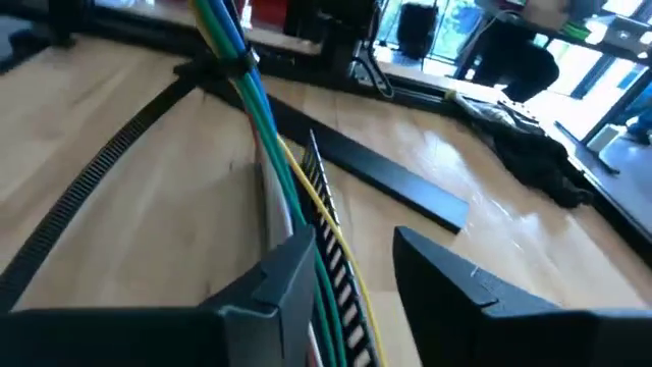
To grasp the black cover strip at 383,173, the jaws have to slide right.
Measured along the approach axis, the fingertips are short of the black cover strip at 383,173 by 253 millimeters.
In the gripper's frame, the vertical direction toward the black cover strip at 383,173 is down.
